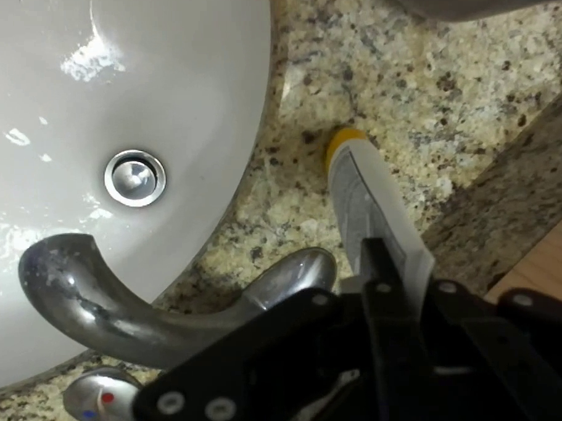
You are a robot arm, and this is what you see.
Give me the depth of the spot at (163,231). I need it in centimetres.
I'd estimate 28.1 centimetres.
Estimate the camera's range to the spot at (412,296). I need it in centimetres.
Depth: 13.1 centimetres.
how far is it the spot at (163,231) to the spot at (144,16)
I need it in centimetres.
Somewhere around 12.1 centimetres.
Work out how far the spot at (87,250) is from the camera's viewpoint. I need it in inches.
8.6 inches, roughly.
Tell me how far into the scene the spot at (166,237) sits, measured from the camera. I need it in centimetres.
Maybe 28.2 centimetres.
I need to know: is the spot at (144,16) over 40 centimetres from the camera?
no
